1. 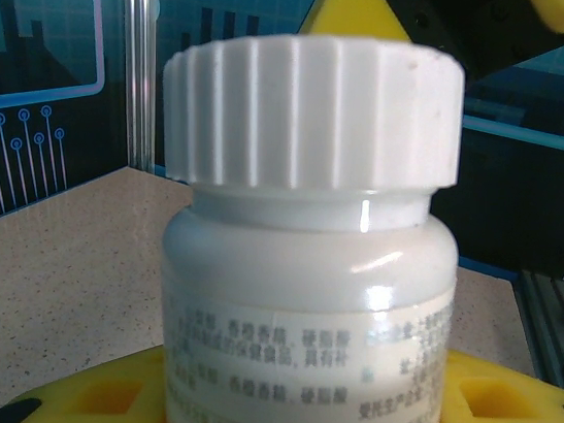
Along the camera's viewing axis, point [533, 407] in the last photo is 5.9 centimeters out.
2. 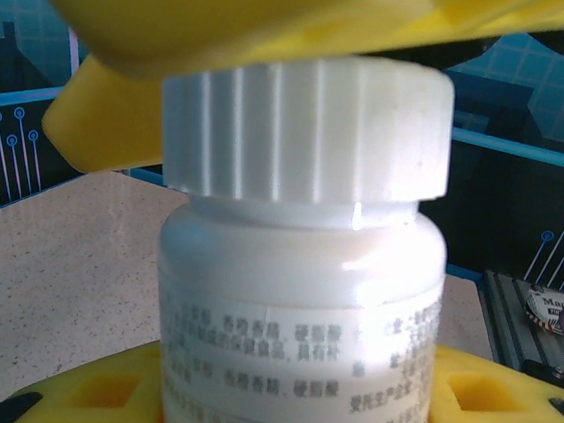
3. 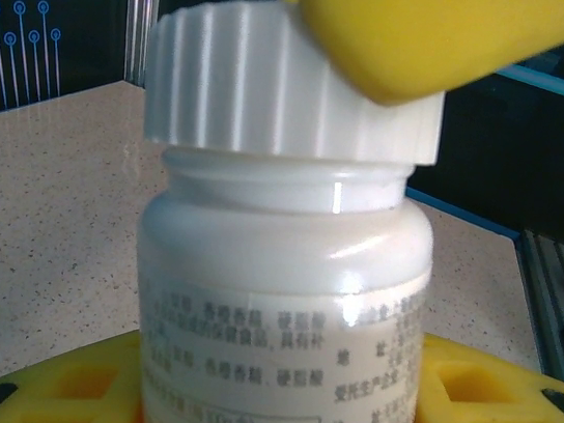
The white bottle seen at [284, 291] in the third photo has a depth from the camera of 4.7 centimeters.
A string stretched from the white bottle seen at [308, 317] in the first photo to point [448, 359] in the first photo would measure 4.1 centimeters.
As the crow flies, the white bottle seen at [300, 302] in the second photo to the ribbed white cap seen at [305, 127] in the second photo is 2.1 centimeters.
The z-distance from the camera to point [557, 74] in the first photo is 52.6 centimeters.
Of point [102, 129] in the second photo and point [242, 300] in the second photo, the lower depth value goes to point [242, 300] in the second photo.
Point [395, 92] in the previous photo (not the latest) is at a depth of 4.7 centimeters.
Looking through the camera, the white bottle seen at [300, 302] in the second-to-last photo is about 4.6 centimeters away.
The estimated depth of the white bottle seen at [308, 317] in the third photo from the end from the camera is 4.6 centimeters.
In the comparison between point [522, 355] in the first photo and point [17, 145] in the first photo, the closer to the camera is point [522, 355] in the first photo.
